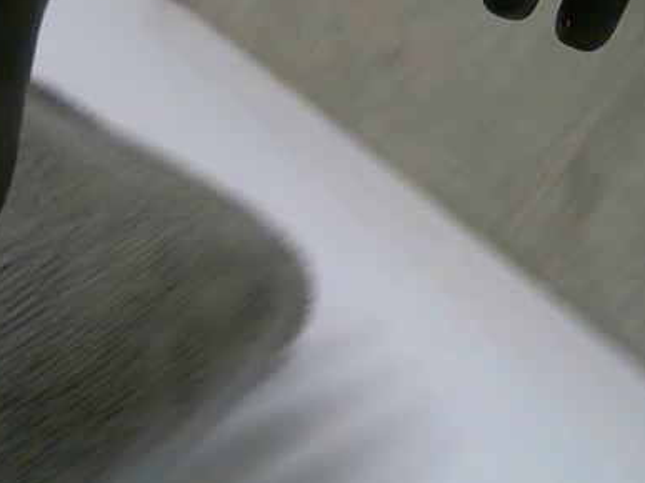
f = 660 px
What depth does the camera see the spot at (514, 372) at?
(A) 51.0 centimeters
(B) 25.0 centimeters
(A) 51.0 centimeters
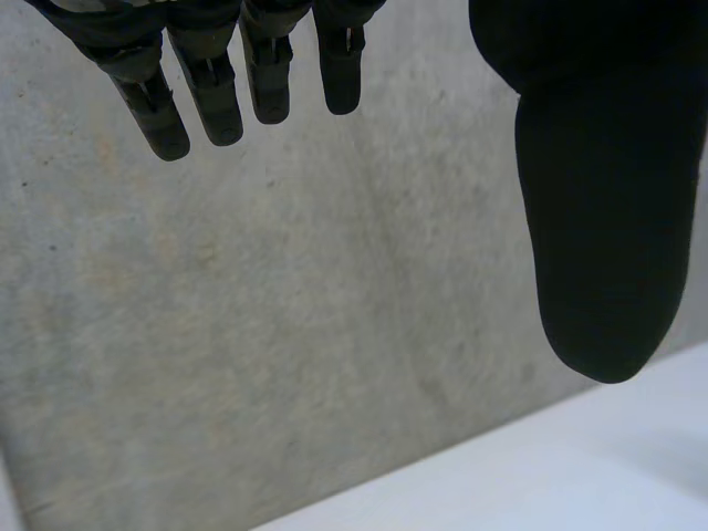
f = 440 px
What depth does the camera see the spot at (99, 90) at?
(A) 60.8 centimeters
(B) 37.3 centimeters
(A) 60.8 centimeters
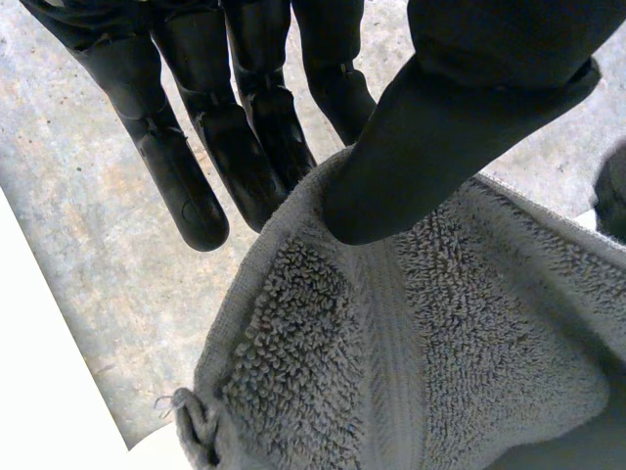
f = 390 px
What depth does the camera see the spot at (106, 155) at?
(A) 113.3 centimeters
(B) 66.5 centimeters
(B) 66.5 centimeters
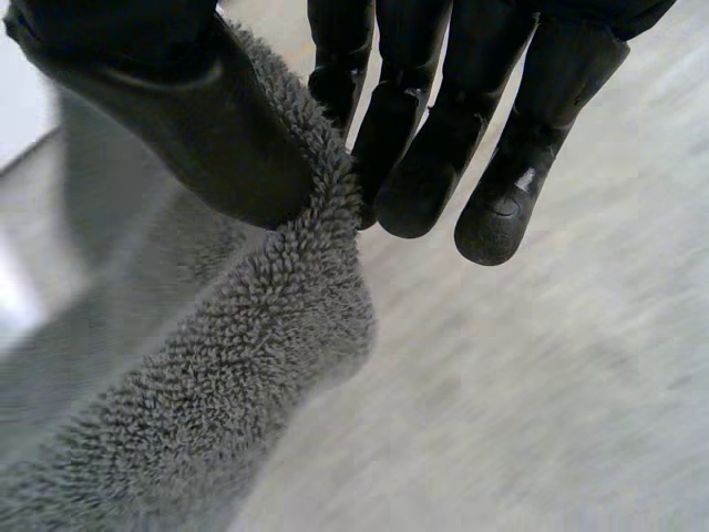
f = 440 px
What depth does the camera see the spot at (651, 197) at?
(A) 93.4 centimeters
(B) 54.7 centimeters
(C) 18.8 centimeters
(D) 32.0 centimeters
(B) 54.7 centimeters
